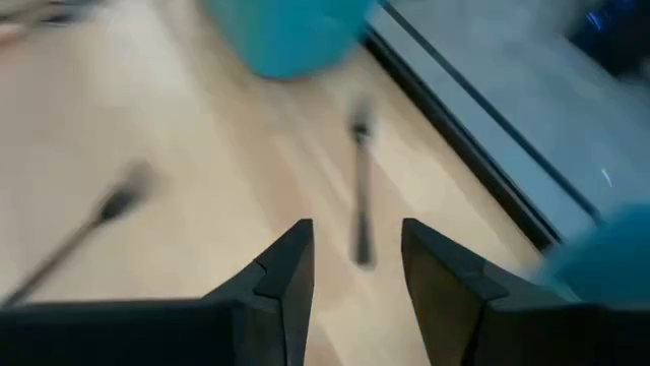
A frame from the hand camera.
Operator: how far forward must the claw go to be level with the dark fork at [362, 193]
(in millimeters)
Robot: Close to 225 mm.
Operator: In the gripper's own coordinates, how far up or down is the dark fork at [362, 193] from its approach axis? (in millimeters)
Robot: Move 76 mm down.
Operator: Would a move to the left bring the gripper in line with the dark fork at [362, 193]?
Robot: no
